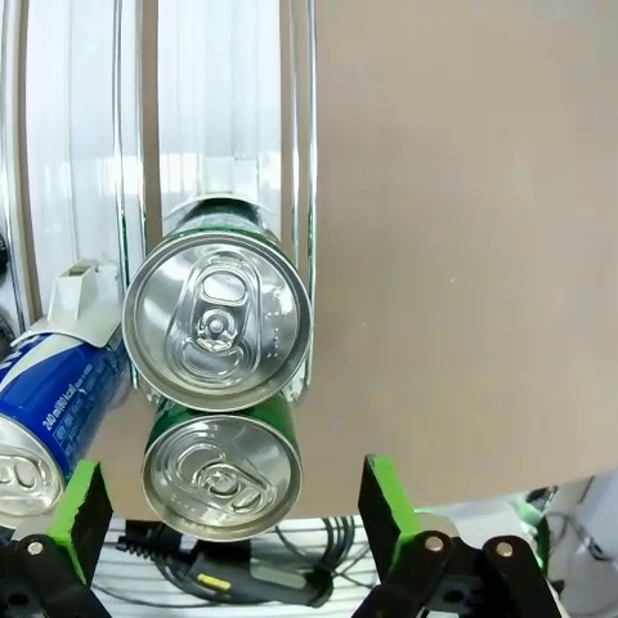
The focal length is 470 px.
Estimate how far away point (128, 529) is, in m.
0.492
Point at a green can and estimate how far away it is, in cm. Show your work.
Pixel: (220, 473)
Endpoints: (143, 472), (301, 467)
Size in pixels = √((301 - 143)² + (472 - 467)²) = 158 px
True size ≈ 5.0 cm
Distance = focal length · true size / size in pixels = 470 · 5.0 / 158 = 14.9 cm
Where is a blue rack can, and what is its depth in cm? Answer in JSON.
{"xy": [14, 440], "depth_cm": 13.6}
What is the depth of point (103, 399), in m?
0.200
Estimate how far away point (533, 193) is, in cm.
25.1
